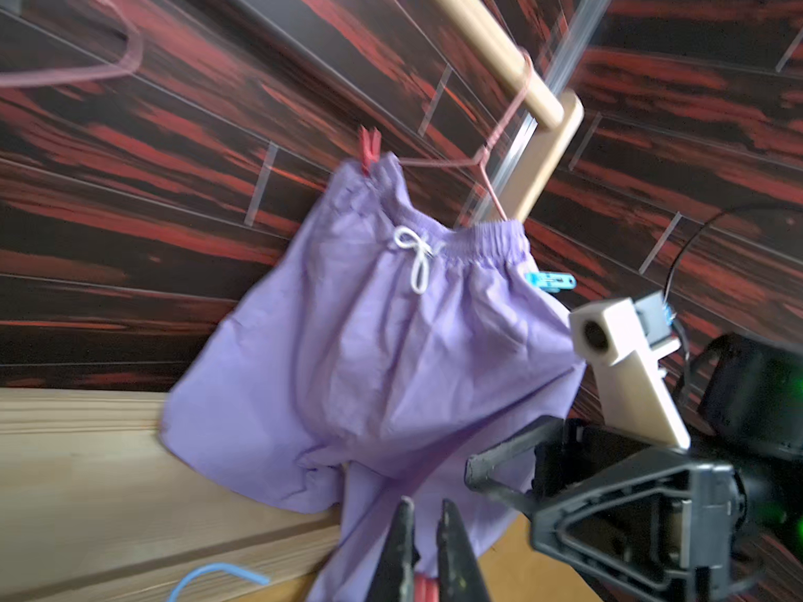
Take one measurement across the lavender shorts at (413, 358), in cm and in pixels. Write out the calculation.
Physical span ≈ 42.3 cm
Edge pixels: (298, 511), (517, 223)
Span in the image = √((517 - 298)² + (511 - 223)²) = 362 px
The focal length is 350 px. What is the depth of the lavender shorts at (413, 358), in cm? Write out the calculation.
Depth = focal length · physical span / span in the image = 350 · 42.3 / 362 = 40.9 cm
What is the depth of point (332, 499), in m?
0.48
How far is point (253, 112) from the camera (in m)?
0.42
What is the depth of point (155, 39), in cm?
33.3
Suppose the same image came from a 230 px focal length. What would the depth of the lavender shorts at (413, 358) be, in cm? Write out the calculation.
Depth = focal length · physical span / span in the image = 230 · 42.3 / 362 = 26.9 cm
